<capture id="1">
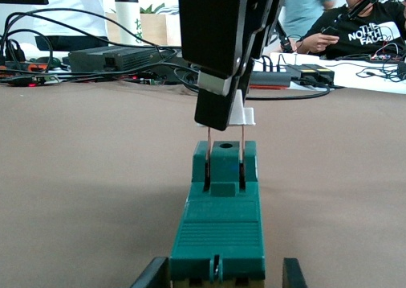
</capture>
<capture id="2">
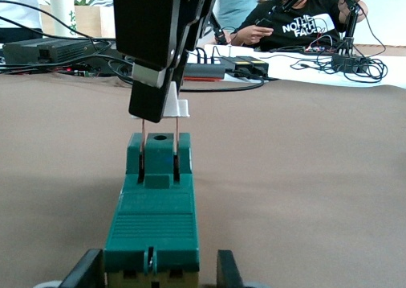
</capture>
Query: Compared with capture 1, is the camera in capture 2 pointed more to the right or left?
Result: Right.
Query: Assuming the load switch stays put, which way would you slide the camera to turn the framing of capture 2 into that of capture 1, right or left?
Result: Left.
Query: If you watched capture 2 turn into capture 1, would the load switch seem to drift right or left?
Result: Right.
